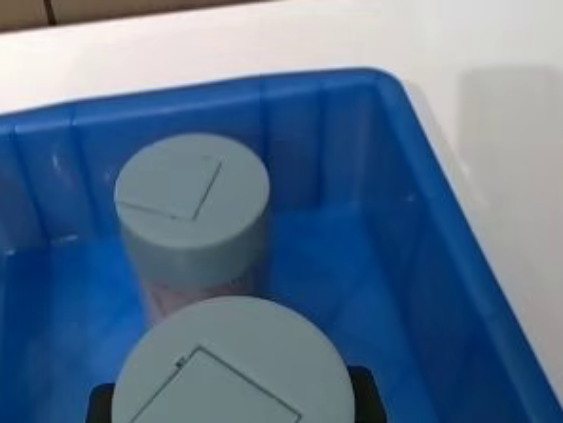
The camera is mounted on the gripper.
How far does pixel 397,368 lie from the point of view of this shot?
About 28.4 centimetres.
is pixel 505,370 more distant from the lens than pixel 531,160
no
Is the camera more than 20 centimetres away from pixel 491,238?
yes
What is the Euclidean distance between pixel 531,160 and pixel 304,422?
Roughly 24.4 centimetres.
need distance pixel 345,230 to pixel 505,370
Just about 12.6 centimetres.
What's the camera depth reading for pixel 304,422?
Roughly 16.1 centimetres.
